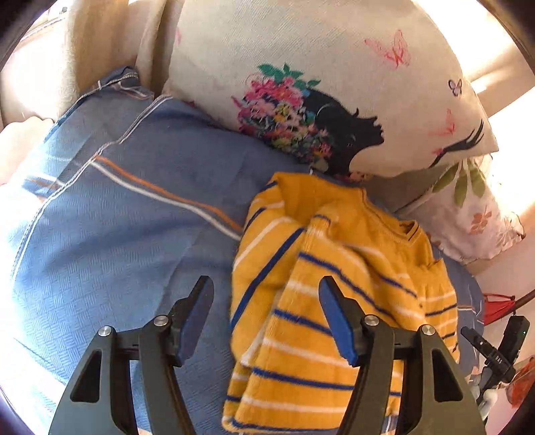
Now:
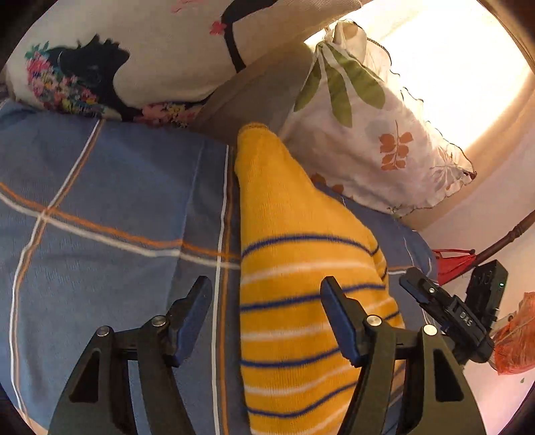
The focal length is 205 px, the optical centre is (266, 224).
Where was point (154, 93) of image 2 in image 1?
[372, 169]
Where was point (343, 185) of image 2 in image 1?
[441, 241]
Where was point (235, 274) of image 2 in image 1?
hidden
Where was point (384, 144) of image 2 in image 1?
[475, 219]
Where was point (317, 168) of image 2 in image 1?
[430, 228]
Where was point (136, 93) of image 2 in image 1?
[362, 165]
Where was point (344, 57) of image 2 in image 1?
[472, 166]
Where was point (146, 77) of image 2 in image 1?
[379, 160]
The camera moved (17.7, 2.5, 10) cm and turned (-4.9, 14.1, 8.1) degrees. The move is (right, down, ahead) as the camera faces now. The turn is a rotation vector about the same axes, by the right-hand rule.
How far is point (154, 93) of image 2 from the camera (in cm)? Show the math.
Match in image 1: (372, 169)
Lens distortion: too large to triangulate
Depth by eye: about 15.2 cm
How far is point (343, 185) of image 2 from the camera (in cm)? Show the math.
Match in image 1: (441, 241)
Lens distortion: too large to triangulate
Depth by eye: about 34.5 cm
